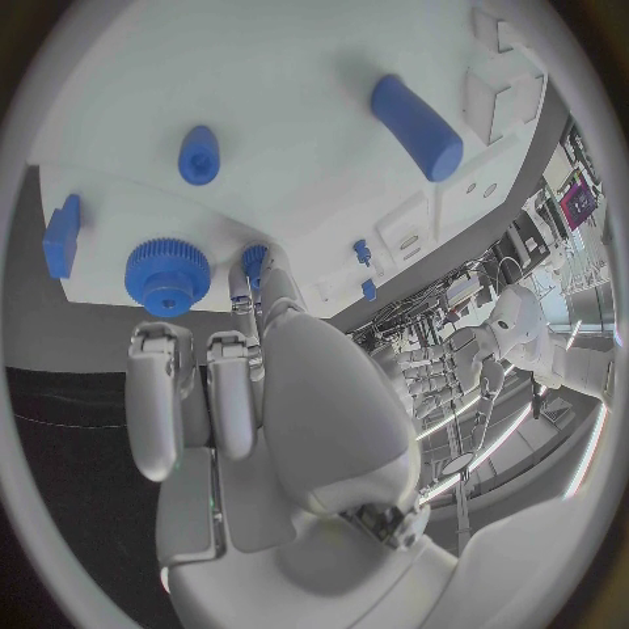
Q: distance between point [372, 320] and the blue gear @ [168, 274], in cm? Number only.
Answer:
63.1
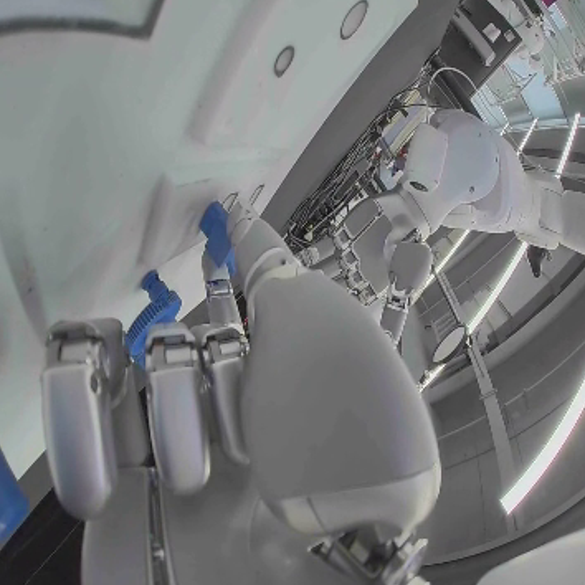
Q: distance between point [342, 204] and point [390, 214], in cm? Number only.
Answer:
41.0
